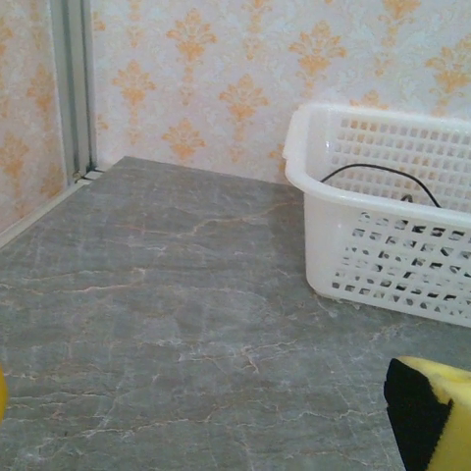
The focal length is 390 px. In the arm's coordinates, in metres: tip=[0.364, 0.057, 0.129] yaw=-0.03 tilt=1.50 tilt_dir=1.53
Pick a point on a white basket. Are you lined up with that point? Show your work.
White basket: at (420, 259)
Spot straight below the gripper: below the picture
Offset right in the picture ≈ 0.151 m
Offset up in the picture ≈ 0.144 m
Picture right, in the arm's axes = (cos(yaw), sin(yaw)) = (cos(-0.03), sin(-0.03)) = (1.000, -0.030)
Picture up, in the arm's axes = (-sin(yaw), cos(yaw)) = (0.030, 1.000)
Move = offset right · picture right + offset up · picture up = 0.151 · (1.000, -0.030) + 0.144 · (0.030, 1.000) = (0.155, 0.139) m
New position = tip + move = (0.364, 0.057) + (0.155, 0.139) = (0.519, 0.196) m
Distance to move = √(0.155² + 0.139²) = 0.208 m
Lined up (within 0.02 m)? 0.208 ≥ 0.02, so no
